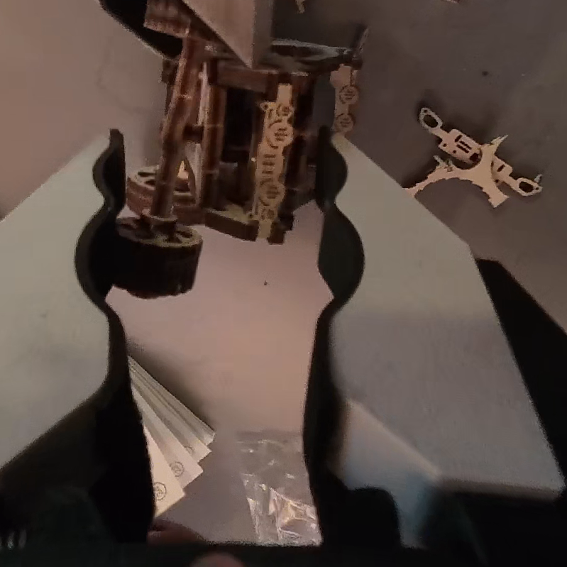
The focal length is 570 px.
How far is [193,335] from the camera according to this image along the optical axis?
25.3 centimetres

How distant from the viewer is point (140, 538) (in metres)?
0.261

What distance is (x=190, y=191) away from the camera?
12.0cm

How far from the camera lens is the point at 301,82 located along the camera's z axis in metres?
0.114

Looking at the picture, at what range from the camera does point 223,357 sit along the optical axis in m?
0.259

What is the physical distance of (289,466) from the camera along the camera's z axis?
0.277 metres

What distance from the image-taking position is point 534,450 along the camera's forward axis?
7.2 centimetres

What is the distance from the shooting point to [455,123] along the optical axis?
0.713 feet
